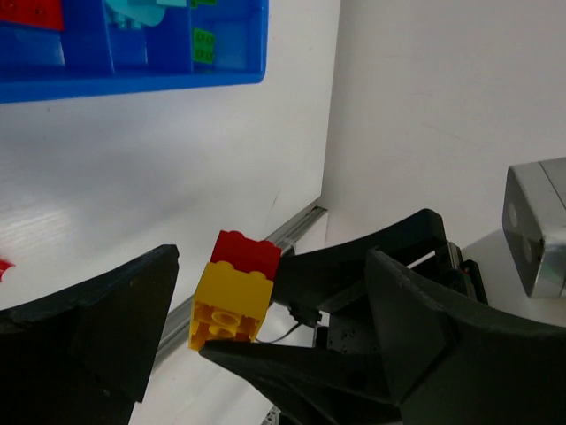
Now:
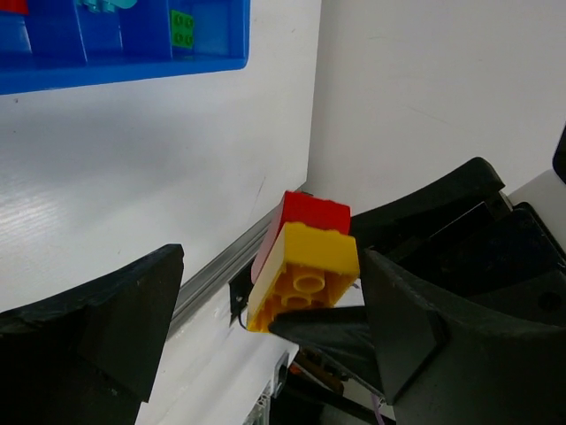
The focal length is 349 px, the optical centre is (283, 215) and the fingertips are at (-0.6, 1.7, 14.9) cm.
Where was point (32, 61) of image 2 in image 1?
[63, 72]
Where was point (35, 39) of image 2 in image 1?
[69, 53]
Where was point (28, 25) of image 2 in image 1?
[63, 40]
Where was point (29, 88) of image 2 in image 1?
[58, 96]
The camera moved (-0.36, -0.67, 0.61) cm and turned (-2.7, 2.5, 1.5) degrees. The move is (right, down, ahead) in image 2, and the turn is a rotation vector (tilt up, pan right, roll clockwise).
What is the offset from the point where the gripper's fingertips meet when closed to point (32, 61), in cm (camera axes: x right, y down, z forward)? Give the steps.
In image 1: (63, 72)
Lens distortion: small
Corrected for the turn = (63, 72) rotated by (2.7, -2.5, -1.5) degrees = (32, 54)
Disparity in y = 54 − 61 = -7 px, too small to triangulate
Depth by eye ≈ 21.7 cm
Right of the camera ≈ -15.8 cm
Down from the camera ≈ -9.7 cm
From the fingertips = (right, down, depth) − fingertips = (-15.8, -9.7, 21.7) − (-0.6, 1.7, 14.9) = (-15.2, -11.4, 6.8) cm
Between the fingers? no
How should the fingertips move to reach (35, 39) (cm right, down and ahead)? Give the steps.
In image 1: (69, 53)
Lens distortion: small
Corrected for the turn = (69, 53) rotated by (2.7, -2.5, -1.5) degrees = (37, 34)
Disparity in y = 34 − 39 = -5 px, too small to triangulate
Depth by eye ≈ 23.6 cm
Right of the camera ≈ -17.0 cm
Down from the camera ≈ -12.1 cm
From the fingertips = (right, down, depth) − fingertips = (-17.0, -12.1, 23.6) − (-0.6, 1.7, 14.9) = (-16.4, -13.8, 8.7) cm
Between the fingers? no
